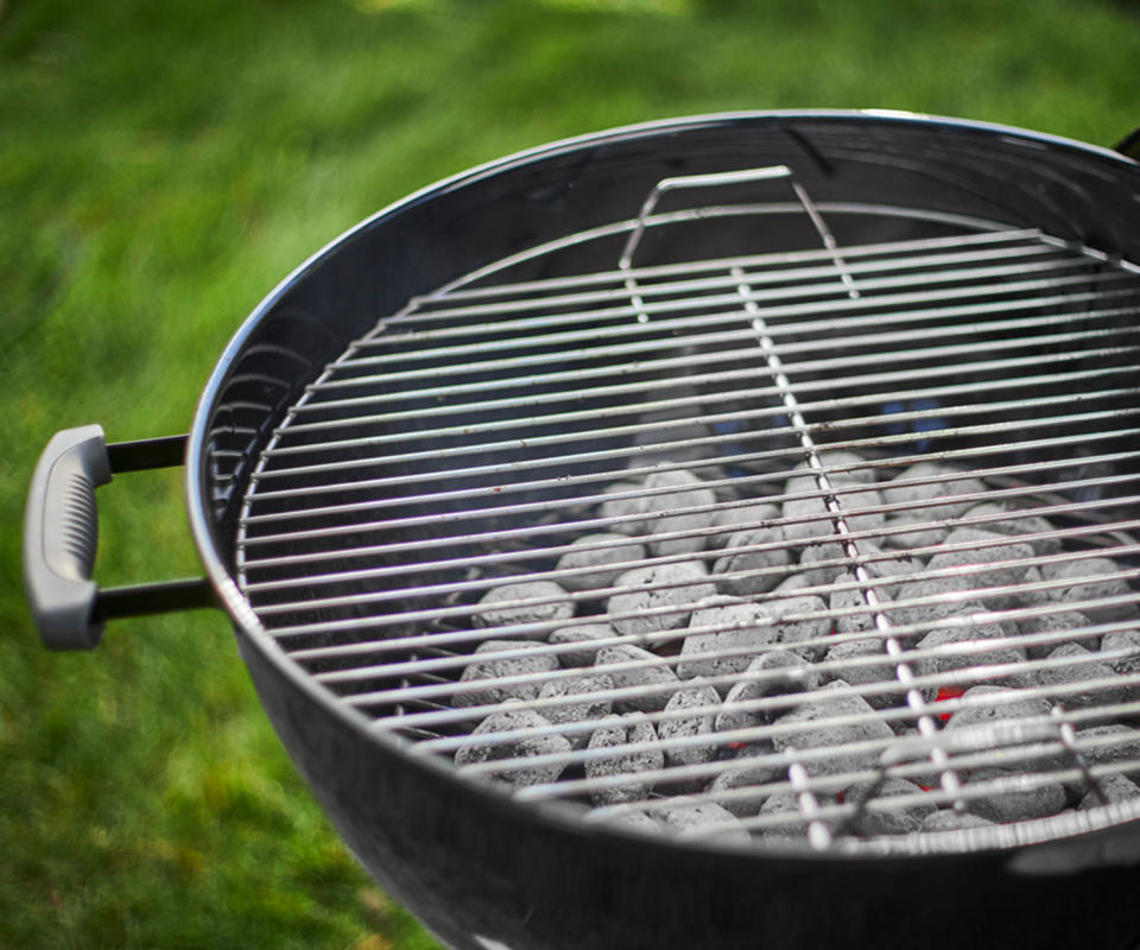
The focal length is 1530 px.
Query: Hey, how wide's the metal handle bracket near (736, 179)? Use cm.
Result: Around 9.8 cm, I'd say.
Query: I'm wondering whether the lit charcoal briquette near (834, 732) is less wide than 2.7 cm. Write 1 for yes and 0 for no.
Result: 0
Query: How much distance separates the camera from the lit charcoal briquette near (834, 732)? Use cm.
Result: Depth: 64.5 cm.
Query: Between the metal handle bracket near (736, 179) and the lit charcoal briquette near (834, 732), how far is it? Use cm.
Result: It's about 32.3 cm.
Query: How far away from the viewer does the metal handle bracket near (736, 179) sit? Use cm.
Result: Around 82.5 cm.
